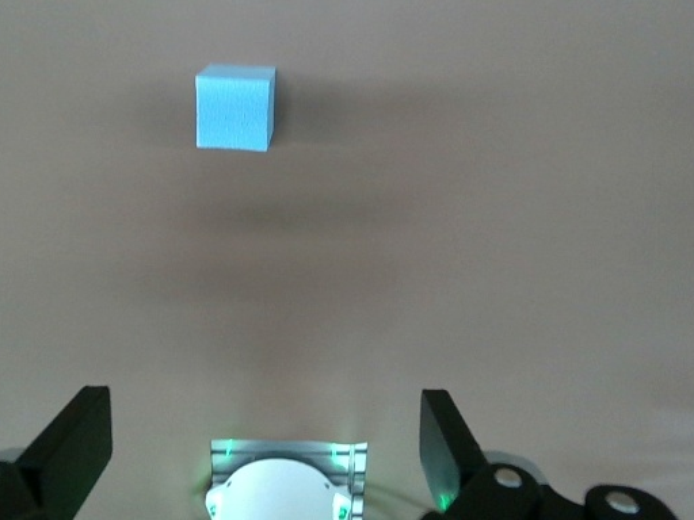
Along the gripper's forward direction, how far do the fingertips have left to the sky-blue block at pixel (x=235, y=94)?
Roughly 25.0 cm
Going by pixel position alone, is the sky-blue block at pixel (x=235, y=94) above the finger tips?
Yes
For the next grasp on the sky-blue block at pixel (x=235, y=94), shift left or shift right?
Left
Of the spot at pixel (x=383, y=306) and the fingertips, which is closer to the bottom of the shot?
The fingertips
